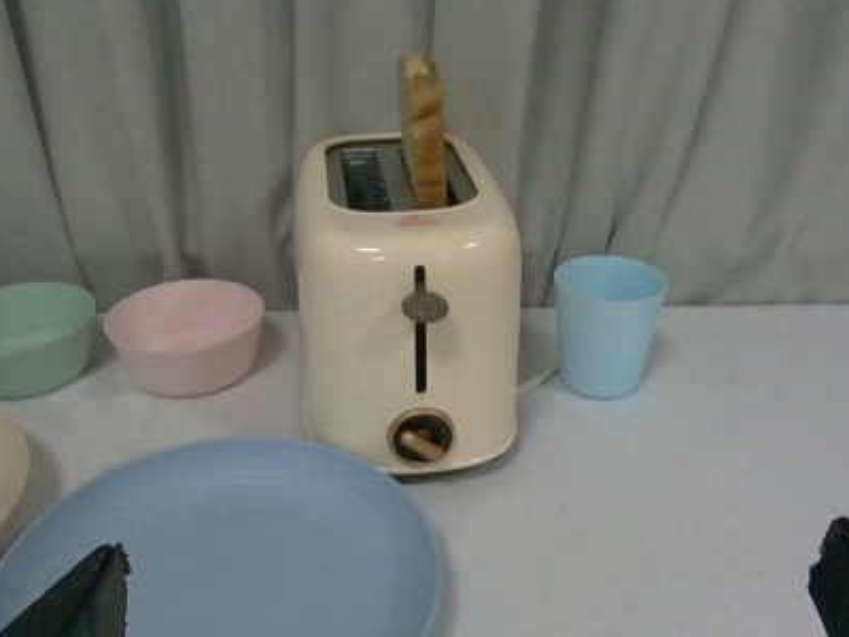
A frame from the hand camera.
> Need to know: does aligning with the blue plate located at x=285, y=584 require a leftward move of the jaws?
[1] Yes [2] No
[1] Yes
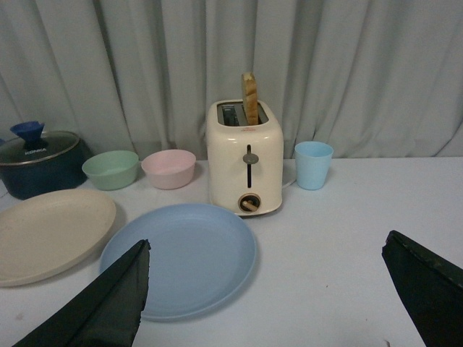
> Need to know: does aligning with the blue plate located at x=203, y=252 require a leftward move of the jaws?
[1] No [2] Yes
[2] Yes
